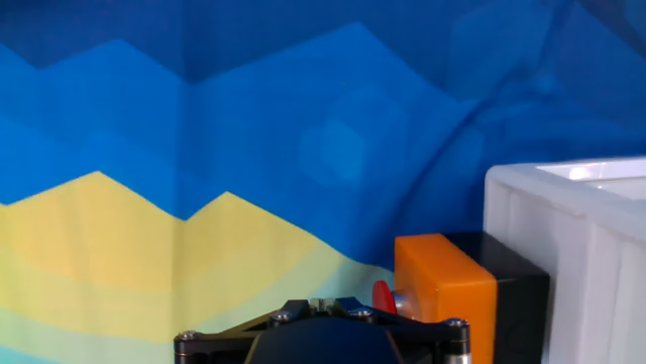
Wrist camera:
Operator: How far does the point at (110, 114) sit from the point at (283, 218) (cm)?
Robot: 11.4
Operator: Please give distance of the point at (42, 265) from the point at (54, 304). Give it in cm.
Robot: 2.5
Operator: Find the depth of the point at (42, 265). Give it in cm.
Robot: 25.4
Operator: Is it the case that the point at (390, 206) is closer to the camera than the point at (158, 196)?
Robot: no
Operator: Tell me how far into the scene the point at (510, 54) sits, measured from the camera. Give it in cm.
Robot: 30.3
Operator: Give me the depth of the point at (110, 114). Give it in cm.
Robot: 24.6
